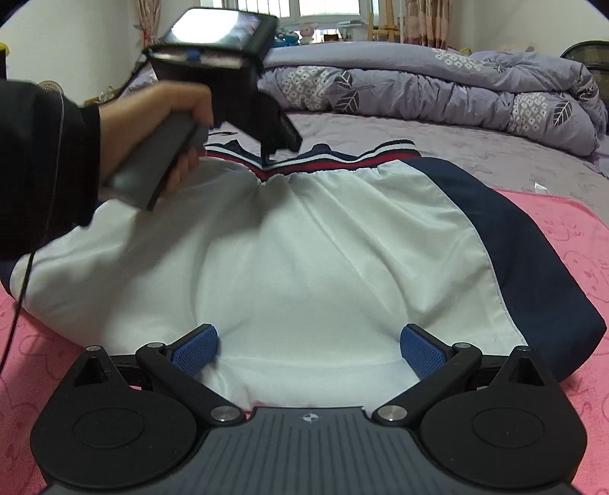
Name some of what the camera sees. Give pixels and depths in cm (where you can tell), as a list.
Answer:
- rolled duvet (456, 88): 58.1 cm
- shorts (304, 248)
- pink towel (563, 236)

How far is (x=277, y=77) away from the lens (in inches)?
25.99

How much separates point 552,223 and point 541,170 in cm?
26.6

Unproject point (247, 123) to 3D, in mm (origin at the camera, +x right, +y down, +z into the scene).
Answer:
(-53, -116, 215)

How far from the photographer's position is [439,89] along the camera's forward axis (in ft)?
1.93

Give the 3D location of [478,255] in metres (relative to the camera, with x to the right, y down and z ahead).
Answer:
(0.095, -0.004, 0.142)

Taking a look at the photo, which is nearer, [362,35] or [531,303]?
[531,303]

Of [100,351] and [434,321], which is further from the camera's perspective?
[434,321]

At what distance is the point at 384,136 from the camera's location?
1.685 feet

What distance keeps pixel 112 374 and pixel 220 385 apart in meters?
0.05

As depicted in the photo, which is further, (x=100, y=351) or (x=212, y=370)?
(x=212, y=370)

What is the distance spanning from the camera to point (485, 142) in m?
0.52

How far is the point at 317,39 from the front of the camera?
2.12 m

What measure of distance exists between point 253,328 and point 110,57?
2.73 meters

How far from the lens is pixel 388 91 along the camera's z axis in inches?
24.26

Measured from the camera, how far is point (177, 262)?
0.16 metres

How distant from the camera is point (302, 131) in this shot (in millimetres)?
548

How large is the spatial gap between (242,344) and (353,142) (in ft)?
1.45
